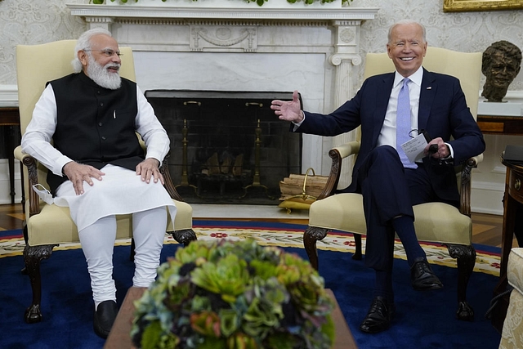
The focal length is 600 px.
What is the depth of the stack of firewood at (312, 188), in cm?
470.7
